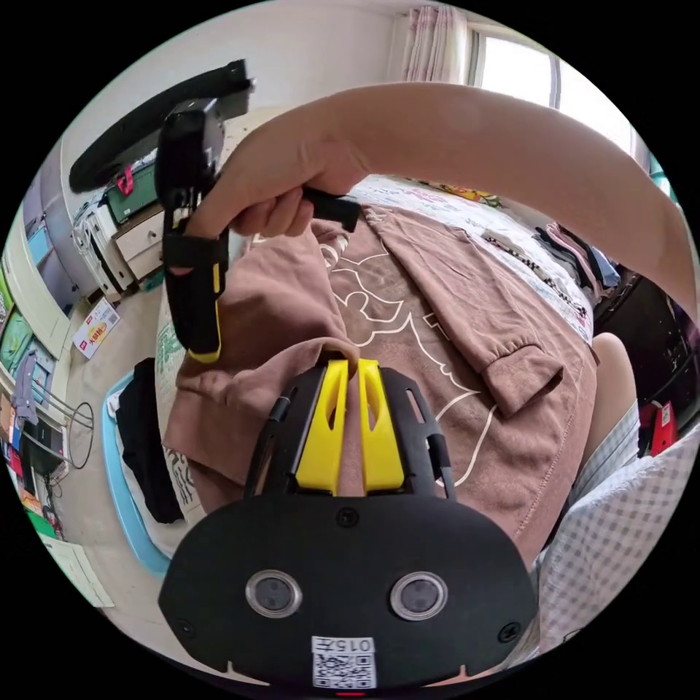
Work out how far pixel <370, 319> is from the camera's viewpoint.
Roughly 22.9 cm
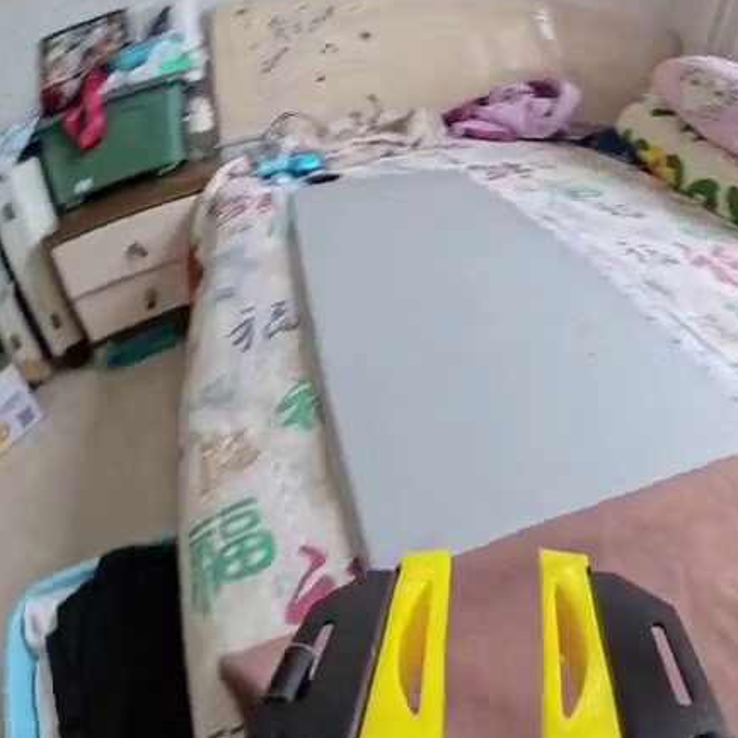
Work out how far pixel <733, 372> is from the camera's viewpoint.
Roughly 53.2 cm
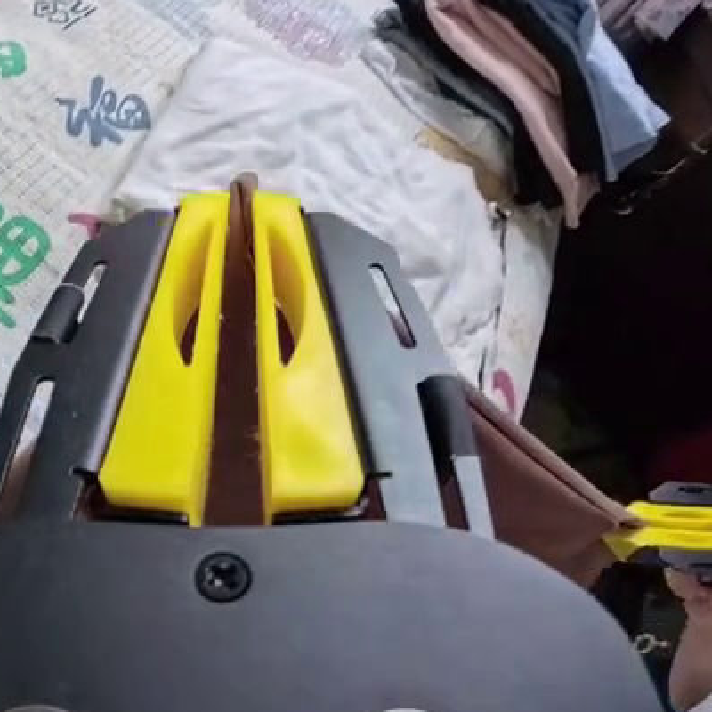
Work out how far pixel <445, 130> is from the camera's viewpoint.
Roughly 60.6 cm
